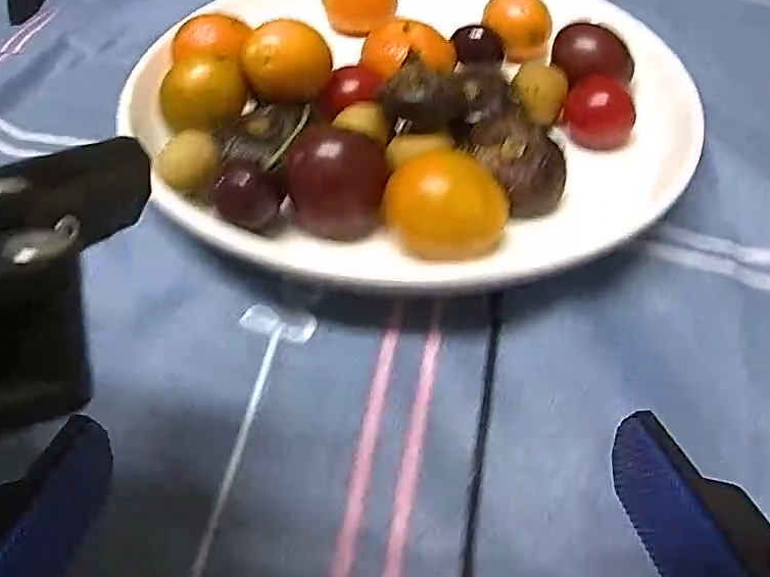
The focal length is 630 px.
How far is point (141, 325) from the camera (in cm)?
21.3
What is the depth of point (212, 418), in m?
0.187
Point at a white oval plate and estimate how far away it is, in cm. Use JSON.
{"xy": [624, 190], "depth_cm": 23.5}
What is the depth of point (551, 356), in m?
0.193
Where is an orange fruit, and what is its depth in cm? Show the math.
Pixel: (284, 56)
Opposite edges: (241, 60), (332, 60)
Size in the image = 332 - 241 = 91 px
Actual size ≈ 3.6 cm
Distance from the camera = focal length · actual size / size in the image = 630 · 3.6 / 91 = 24.9 cm
